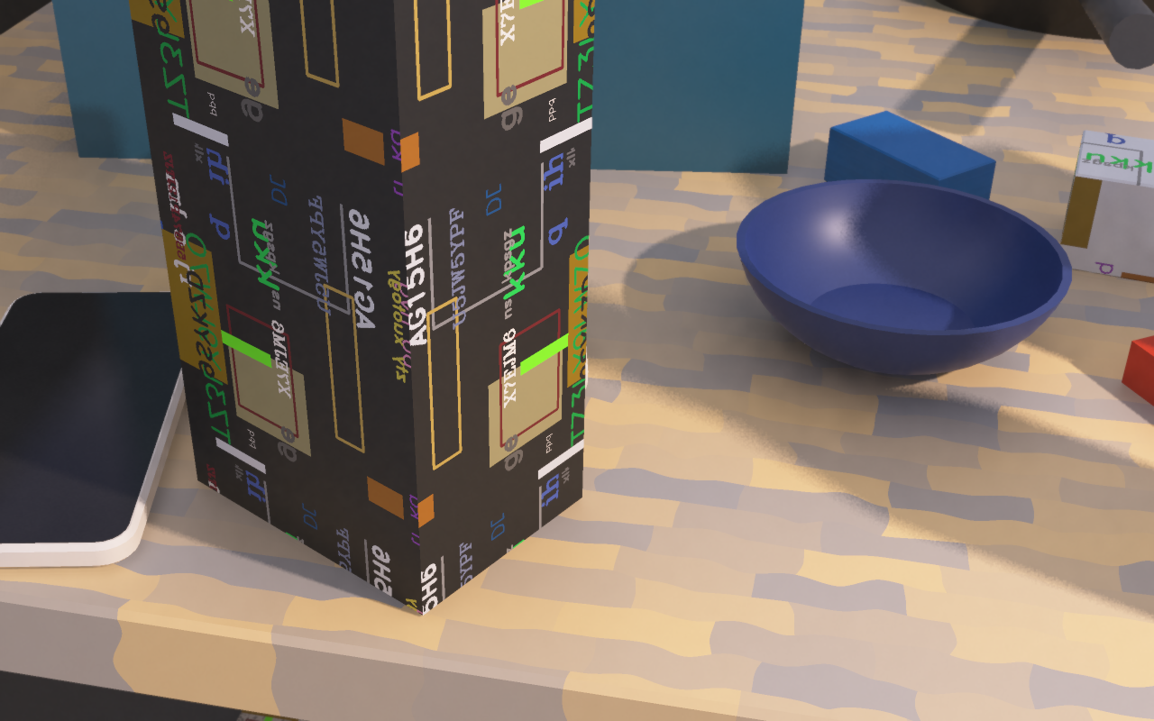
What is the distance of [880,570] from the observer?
0.42 meters

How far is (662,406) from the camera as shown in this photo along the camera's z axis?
19.12 inches

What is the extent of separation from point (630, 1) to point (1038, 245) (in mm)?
189

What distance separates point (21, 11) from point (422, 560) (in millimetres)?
515

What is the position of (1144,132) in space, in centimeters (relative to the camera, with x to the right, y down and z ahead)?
(25.7, -10.3, 68.2)

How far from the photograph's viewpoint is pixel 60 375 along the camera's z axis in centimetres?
47.9

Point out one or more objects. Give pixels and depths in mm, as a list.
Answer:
- phone (84, 424): 457 mm
- block (904, 155): 595 mm

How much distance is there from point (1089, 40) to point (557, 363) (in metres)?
0.49

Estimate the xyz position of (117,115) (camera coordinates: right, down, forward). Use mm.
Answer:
(-191, -102, 628)

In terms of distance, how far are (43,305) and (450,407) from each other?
20.9cm

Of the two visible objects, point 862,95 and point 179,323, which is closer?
point 179,323

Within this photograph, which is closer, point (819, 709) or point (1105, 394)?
point (819, 709)

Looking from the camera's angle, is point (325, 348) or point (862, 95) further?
point (862, 95)

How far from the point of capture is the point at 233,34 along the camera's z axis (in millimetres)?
347

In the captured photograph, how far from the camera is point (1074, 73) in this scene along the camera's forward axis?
742mm

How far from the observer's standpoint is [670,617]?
0.40 meters

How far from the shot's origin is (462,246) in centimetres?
35.6

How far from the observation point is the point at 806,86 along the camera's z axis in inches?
28.37
